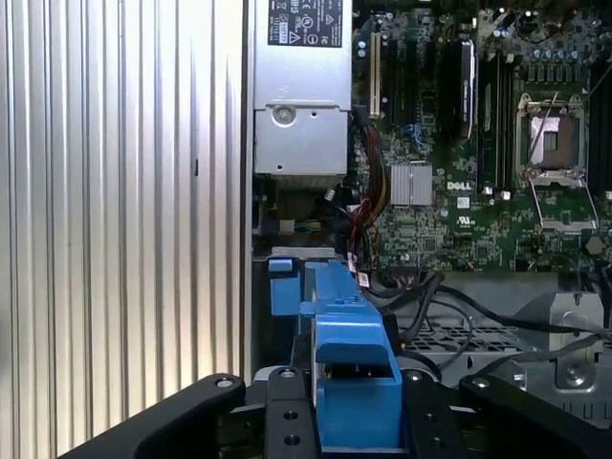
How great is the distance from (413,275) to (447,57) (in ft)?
0.740

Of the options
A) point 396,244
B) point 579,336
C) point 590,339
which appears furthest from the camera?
point 396,244

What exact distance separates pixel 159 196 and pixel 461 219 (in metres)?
0.330

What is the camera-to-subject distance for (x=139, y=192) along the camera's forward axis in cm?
41.1

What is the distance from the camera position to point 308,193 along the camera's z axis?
386 millimetres

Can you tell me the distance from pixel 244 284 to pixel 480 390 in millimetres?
175

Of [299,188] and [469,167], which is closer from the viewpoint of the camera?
[299,188]

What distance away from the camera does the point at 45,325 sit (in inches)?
16.09

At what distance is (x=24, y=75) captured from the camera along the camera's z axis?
0.407 meters

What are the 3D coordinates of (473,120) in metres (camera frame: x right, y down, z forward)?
(0.152, -0.103, 0.338)

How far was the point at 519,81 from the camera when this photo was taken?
1.333 ft

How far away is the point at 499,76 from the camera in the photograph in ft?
1.289

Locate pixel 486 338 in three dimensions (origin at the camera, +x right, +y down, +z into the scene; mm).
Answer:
(181, 104, 377)

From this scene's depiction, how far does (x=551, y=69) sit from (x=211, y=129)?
0.376 meters

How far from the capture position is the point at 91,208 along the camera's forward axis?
1.340 ft

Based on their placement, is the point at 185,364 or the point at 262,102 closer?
the point at 262,102

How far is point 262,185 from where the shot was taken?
282 mm

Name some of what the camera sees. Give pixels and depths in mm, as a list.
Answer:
- worktop (125, 191): 410 mm
- power-supply box (301, 106): 254 mm
- CPU socket (555, 143): 413 mm
- carrier (349, 383): 98 mm
